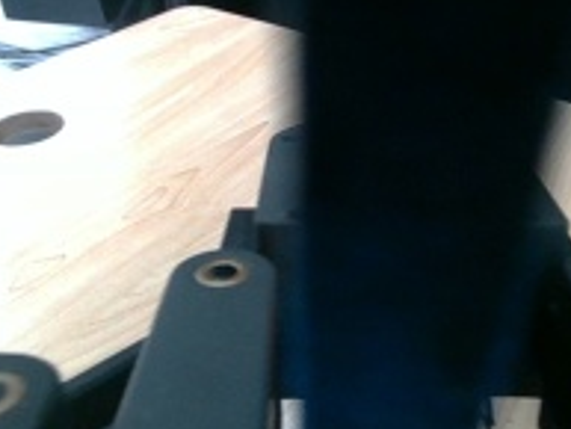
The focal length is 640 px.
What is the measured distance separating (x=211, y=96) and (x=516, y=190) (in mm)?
439

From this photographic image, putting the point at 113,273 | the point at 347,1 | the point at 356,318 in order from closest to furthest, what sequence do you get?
the point at 347,1 → the point at 356,318 → the point at 113,273

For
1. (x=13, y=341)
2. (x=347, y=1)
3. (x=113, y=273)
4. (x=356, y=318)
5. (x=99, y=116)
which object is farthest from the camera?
(x=99, y=116)

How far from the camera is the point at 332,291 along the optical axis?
0.07 m

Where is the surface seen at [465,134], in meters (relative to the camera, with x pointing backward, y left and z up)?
(-0.061, -0.017, 0.008)

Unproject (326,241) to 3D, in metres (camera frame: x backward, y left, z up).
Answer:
(-0.069, -0.005, -0.003)

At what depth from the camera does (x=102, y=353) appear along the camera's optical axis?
0.29 m

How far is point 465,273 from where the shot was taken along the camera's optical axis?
0.07 m

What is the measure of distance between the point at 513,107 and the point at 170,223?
1.041 ft

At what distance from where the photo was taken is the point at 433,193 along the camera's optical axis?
6.5 cm

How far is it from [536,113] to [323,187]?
0.072ft

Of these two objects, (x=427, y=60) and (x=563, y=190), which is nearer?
(x=427, y=60)

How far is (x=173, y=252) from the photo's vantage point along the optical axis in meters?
0.34

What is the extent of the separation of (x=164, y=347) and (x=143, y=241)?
29.3 cm

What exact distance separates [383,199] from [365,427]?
0.03 meters

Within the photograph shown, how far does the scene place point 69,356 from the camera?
29.1 cm

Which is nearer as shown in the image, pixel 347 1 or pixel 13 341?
pixel 347 1

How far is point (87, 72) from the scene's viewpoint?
52.6 cm

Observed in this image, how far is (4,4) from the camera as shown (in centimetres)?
208.2

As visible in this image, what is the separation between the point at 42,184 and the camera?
399 mm

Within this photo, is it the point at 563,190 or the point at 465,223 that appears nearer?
the point at 465,223

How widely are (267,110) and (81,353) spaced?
0.763 feet

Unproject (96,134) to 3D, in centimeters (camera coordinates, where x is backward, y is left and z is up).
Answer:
(-44.7, 12.7, 5.5)
